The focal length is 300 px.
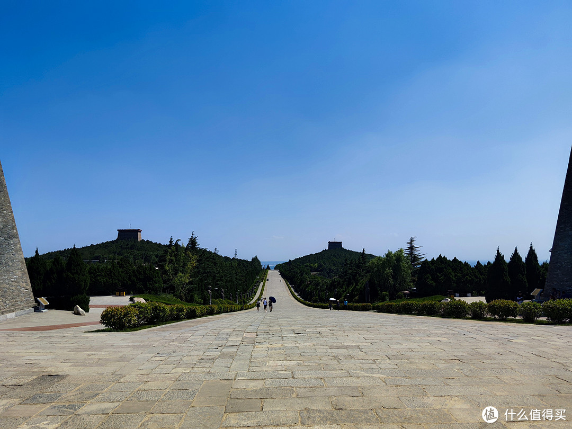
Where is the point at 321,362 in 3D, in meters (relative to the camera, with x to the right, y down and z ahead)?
(0.75, 3.15, 6.38)

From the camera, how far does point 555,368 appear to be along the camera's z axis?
5895 millimetres

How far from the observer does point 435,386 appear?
5031 mm

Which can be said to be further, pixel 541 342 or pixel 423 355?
pixel 541 342

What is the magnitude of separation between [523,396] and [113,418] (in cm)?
603

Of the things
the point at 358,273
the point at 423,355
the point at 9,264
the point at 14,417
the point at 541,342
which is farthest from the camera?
the point at 358,273

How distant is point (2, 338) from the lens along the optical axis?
10.1 m

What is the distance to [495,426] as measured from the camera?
12.5ft

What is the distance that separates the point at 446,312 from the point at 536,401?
13.6 meters

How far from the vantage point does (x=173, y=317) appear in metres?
16.1

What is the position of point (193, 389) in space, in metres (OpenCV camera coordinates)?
(-1.54, 2.91, 4.96)

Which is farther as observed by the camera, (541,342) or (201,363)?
(541,342)

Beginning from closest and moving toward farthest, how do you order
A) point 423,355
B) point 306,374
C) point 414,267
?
1. point 306,374
2. point 423,355
3. point 414,267

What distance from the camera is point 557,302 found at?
12555mm

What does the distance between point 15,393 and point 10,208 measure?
2048 centimetres

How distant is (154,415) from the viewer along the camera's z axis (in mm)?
4090

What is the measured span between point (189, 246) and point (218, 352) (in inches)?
2297

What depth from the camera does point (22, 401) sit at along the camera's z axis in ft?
15.2

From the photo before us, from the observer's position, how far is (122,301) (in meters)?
30.7

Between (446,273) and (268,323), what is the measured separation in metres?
33.4

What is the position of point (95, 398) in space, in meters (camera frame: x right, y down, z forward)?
(-3.00, 2.89, 4.69)

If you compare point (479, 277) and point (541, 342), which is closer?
point (541, 342)

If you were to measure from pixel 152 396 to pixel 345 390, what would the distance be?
307cm
